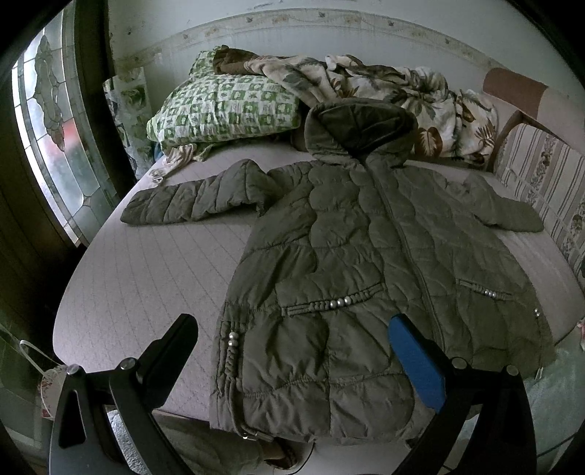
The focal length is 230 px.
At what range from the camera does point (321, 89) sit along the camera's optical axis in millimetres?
556

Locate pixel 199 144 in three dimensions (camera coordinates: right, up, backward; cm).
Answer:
(-30.0, 34.8, -63.0)

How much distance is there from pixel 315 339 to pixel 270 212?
0.242 metres

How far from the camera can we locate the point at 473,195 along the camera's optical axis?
0.402 metres

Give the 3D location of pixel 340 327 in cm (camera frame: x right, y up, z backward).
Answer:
(5.4, -8.3, -23.3)

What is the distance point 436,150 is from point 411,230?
0.486 meters

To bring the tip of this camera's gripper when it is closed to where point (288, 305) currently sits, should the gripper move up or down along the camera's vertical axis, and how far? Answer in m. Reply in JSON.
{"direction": "down", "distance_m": 0.027}

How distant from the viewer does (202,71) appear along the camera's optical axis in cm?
58.5

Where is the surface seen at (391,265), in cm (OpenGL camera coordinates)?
(13.7, -2.0, -28.7)

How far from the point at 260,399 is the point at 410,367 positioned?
16.4 cm

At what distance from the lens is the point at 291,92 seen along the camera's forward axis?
1.743ft

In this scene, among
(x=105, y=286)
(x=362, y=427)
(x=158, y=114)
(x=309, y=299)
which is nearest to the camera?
(x=362, y=427)

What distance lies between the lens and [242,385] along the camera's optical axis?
0.195 metres

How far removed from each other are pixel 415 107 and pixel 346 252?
2.125 feet

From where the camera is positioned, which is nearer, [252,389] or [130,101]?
[252,389]

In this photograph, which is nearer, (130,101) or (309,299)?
(309,299)

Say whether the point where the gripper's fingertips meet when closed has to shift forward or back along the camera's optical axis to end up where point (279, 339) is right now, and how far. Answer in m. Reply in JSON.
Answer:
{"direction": "forward", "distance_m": 0.092}

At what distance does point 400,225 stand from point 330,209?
0.412 ft

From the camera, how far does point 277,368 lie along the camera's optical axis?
20.1cm

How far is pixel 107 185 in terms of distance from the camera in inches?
28.67

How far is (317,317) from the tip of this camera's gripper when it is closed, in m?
0.122

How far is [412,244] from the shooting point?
31.9 centimetres

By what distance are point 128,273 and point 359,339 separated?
39.2cm

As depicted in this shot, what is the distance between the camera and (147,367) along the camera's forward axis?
2.46 inches

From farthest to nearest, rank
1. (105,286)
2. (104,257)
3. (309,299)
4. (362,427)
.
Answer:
1. (104,257)
2. (105,286)
3. (309,299)
4. (362,427)

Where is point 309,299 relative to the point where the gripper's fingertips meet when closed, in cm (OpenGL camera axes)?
(2.1, -2.1, -12.4)

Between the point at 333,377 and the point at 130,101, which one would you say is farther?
the point at 130,101
